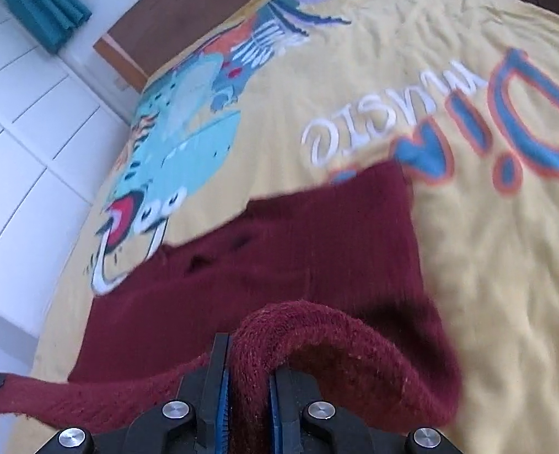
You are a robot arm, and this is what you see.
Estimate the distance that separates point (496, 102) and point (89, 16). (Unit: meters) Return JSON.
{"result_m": 1.964}
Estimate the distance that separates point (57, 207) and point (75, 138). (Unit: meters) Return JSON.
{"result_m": 0.465}
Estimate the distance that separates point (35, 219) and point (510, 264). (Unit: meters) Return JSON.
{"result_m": 1.563}
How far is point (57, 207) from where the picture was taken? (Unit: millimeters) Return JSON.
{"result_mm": 1310}
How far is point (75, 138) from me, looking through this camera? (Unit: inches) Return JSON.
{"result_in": 60.7}
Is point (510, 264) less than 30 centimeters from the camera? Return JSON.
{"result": true}
